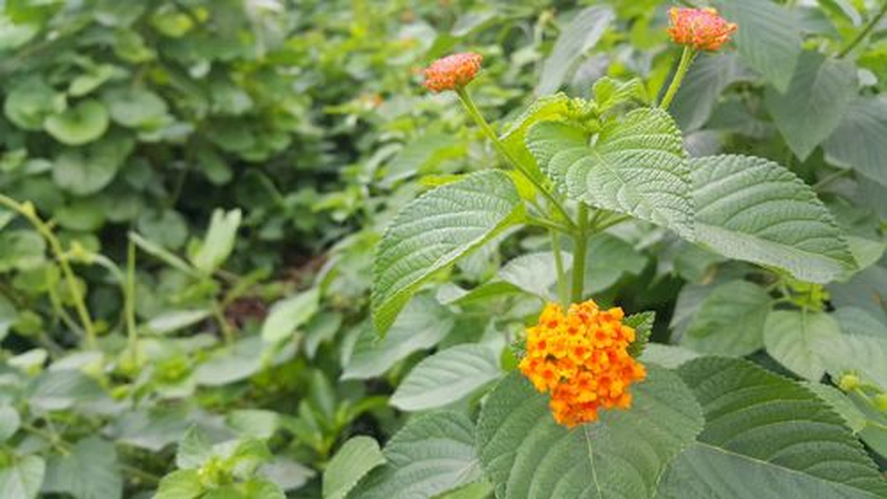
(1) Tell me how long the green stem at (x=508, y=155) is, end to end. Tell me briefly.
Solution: It's about 54 millimetres long.
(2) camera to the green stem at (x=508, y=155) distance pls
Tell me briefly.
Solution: 379 millimetres or so.
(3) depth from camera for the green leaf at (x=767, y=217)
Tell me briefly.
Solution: The depth is 375 millimetres.
